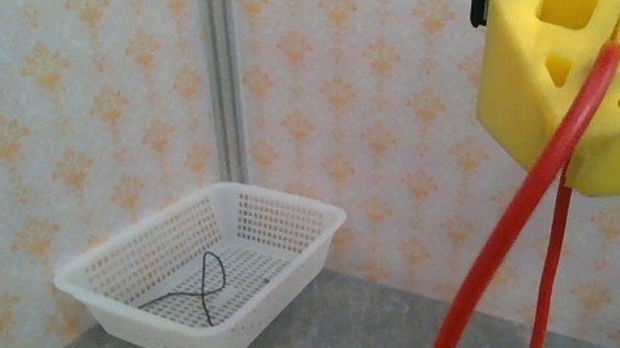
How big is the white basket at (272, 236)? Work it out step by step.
Real size ~ 32.6 cm
Edge pixels: (123, 339), (268, 190)
Size in the image = sqrt((268 - 123)**2 + (339 - 190)**2) = 208 px
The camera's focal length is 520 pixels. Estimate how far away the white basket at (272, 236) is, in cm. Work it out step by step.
Distance from the camera = focal length * real size / size in the image = 520 * 32.6 / 208 = 81.5 cm
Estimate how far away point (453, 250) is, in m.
0.82
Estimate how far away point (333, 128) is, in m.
0.81
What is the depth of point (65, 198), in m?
0.64
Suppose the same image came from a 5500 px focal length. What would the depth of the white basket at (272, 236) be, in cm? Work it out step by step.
Distance from the camera = focal length * real size / size in the image = 5500 * 32.6 / 208 = 862.0 cm
